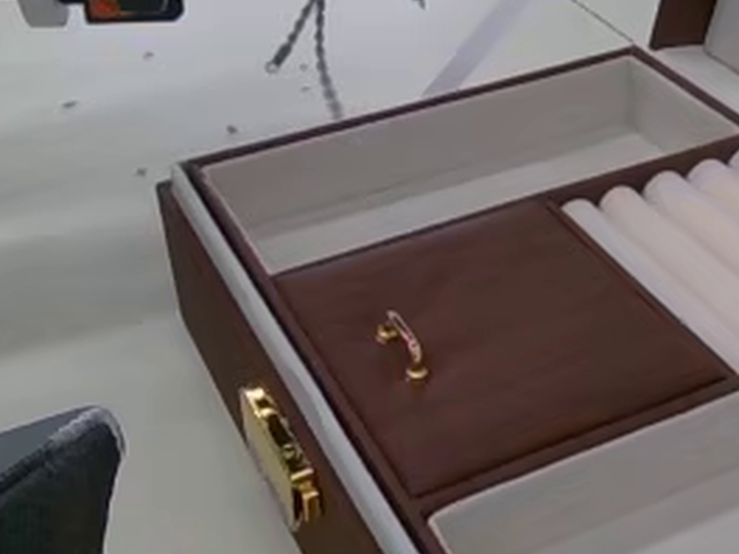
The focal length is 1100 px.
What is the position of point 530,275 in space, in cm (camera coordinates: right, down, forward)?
(3.9, 0.0, 26.5)

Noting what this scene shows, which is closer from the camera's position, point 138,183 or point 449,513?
point 449,513

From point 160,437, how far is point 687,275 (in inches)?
5.83

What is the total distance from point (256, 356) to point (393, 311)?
3.9cm

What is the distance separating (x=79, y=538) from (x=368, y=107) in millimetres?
382

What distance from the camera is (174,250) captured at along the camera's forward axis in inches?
12.98

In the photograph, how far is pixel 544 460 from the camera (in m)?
0.215

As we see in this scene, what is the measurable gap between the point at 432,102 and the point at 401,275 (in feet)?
0.305

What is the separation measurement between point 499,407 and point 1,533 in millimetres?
163

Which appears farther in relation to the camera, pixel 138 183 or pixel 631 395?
pixel 138 183

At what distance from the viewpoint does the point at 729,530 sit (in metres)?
0.233

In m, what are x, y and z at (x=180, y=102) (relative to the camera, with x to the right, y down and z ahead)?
(-0.079, -0.073, 0.472)

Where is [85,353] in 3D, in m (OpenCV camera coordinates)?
(-0.087, 0.024, 0.337)

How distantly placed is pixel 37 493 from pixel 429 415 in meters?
0.150

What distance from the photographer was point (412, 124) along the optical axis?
0.340 meters

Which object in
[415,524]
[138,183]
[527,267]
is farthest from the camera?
[138,183]

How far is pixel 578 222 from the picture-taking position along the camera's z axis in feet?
0.942

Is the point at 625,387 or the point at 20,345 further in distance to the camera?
the point at 20,345

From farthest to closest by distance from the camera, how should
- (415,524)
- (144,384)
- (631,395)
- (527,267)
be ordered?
(144,384) → (527,267) → (631,395) → (415,524)

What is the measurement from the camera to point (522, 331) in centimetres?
24.8

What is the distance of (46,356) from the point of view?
0.337 metres

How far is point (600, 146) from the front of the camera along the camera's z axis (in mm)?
368

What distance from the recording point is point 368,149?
0.337 meters
